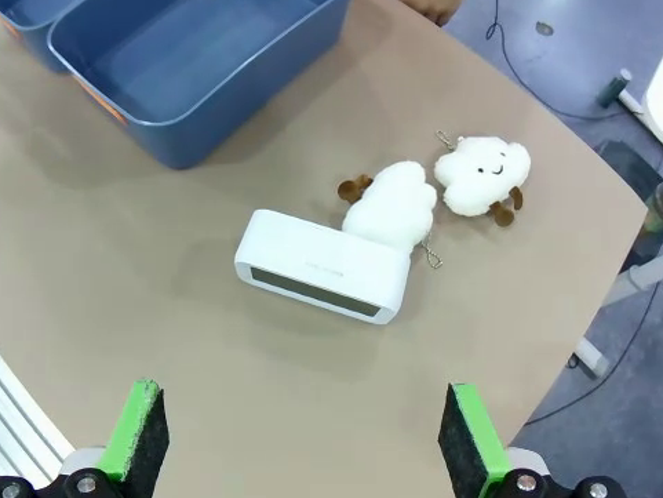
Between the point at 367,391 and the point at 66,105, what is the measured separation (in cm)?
43.4

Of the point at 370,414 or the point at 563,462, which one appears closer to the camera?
the point at 370,414

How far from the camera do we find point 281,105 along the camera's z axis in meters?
0.504

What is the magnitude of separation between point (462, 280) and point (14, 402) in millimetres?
548

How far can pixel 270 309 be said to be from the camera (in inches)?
17.21

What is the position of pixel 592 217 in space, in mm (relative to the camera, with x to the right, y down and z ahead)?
(288, -36, 502)

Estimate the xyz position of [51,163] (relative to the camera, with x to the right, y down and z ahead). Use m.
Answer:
(-0.291, -0.092, 0.462)

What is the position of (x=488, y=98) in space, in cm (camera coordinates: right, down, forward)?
(18.0, -17.0, 53.4)

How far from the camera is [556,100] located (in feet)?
5.466

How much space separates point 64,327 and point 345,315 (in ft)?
0.853

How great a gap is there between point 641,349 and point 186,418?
1524 mm

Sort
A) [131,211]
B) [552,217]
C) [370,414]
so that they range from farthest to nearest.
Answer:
[552,217] > [131,211] > [370,414]

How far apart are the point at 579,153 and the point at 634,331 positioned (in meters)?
1.196

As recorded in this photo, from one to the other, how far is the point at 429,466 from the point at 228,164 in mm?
339

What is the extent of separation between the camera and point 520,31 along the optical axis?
1766 millimetres

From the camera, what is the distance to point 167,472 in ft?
1.258

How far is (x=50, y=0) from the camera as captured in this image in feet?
1.722

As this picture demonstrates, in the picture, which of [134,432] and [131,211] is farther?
[131,211]

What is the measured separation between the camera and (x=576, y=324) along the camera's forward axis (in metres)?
0.461

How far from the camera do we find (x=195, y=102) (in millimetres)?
486

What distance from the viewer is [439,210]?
48.3 cm

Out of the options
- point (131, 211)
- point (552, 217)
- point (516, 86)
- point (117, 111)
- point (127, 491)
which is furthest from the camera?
point (516, 86)

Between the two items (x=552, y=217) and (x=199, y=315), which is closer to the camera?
(x=199, y=315)
